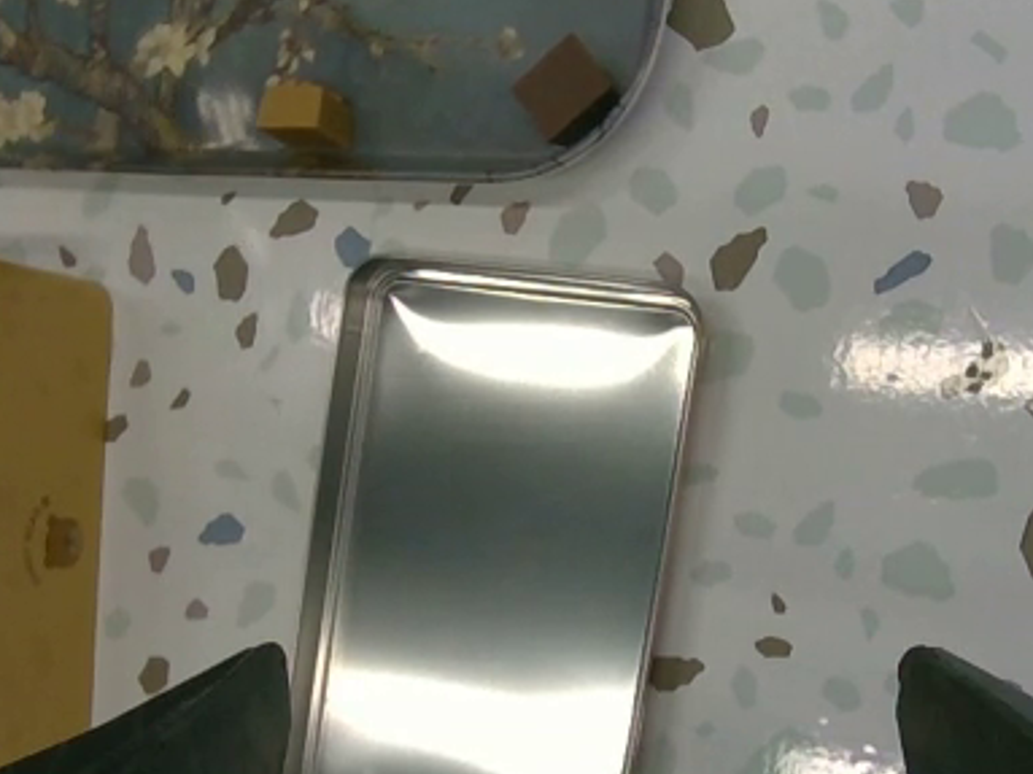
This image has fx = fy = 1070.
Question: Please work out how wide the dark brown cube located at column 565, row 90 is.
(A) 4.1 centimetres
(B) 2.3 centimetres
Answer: B

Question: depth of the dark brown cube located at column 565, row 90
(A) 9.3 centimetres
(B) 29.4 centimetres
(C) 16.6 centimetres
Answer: B

